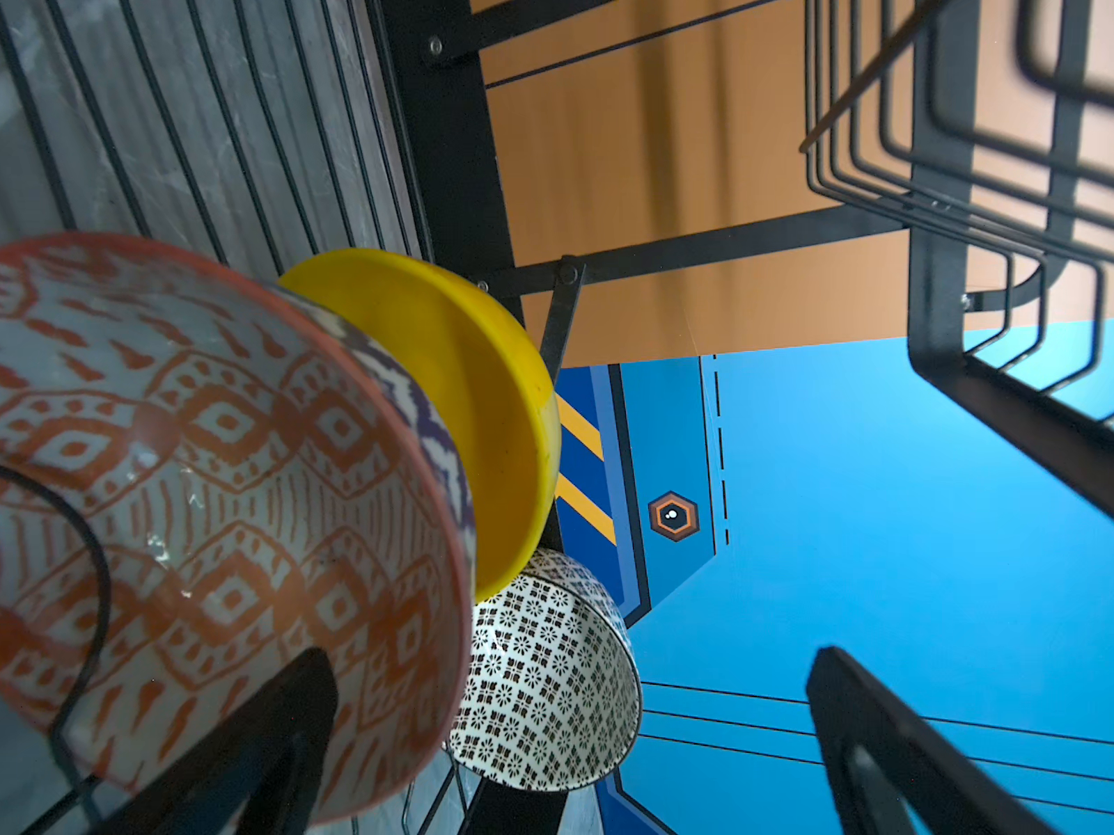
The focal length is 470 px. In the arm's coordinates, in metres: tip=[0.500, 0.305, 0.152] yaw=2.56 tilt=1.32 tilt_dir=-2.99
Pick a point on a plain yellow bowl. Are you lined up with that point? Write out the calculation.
Plain yellow bowl: at (441, 325)
Spot straight below the gripper: (404, 655)
Gap right in the picture ≈ 0.011 m
Gap up in the picture ≈ 0.080 m
Picture right, in the arm's axes = (cos(yaw), sin(yaw)) = (cos(2.56), sin(2.56)) = (-0.836, 0.549)
Picture up, in the arm's axes = (-sin(yaw), cos(yaw)) = (-0.549, -0.836)
Move = gap right · picture right + gap up · picture up = 0.011 · (-0.836, 0.549) + 0.080 · (-0.549, -0.836) = (-0.053, -0.061) m
Target = tip + move = (0.500, 0.305) + (-0.053, -0.061) = (0.447, 0.244) m
Distance to move = √((-0.053)² + (-0.061)²) = 0.081 m
Lined up (within 0.02 m)? 0.081 ≥ 0.02, so no
